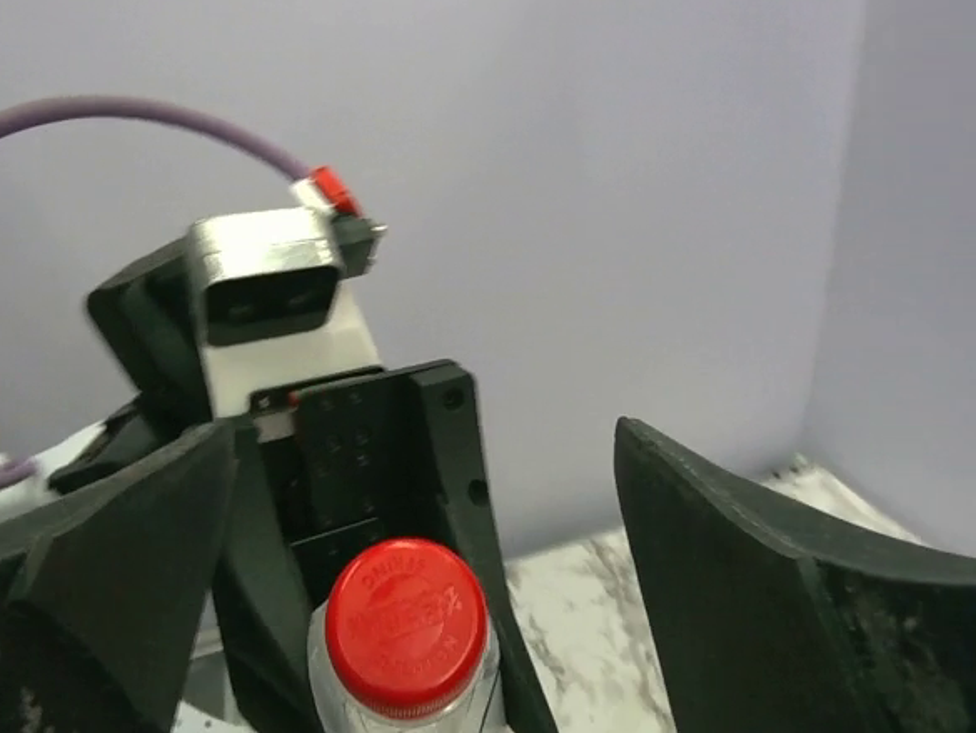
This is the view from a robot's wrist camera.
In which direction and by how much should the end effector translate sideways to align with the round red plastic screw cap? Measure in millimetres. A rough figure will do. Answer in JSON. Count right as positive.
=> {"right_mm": -2}
